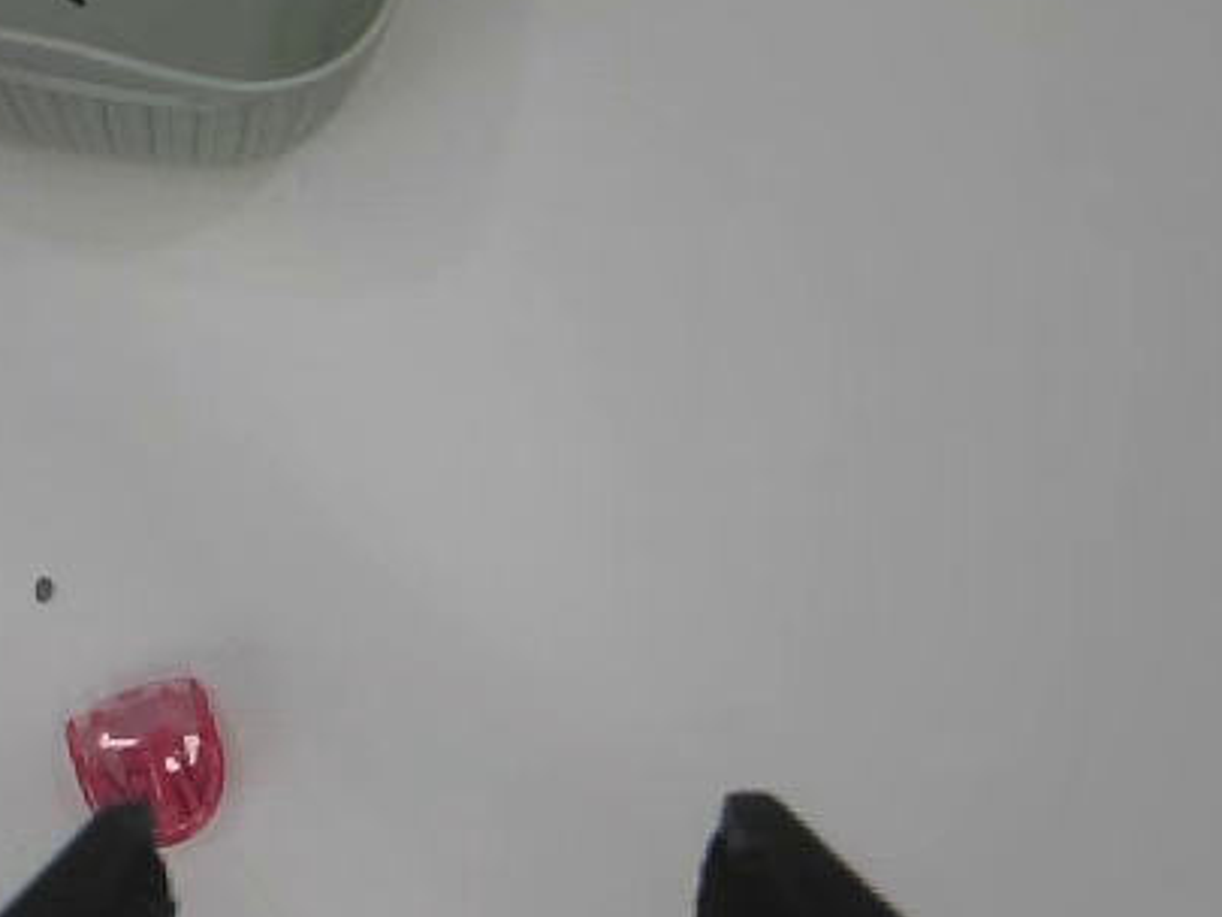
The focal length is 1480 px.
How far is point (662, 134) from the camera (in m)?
0.433
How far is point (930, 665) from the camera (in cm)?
42.9
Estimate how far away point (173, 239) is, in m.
0.408
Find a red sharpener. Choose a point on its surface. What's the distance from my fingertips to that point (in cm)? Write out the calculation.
Where the fingertips would meet: pixel (429, 841), depth ≈ 12.1 cm
Red sharpener: pixel (149, 752), depth ≈ 37.5 cm
Forward = object depth − fingertip depth = 37.5 − 12.1 = 25.4 cm
Right of the fingertips ≈ -7.3 cm
Down from the fingertips ≈ 3.1 cm
Straight-line distance = √(forward² + right² + down²) = √(25.4² + (-7.3)² + 3.1²) = 26.6 cm
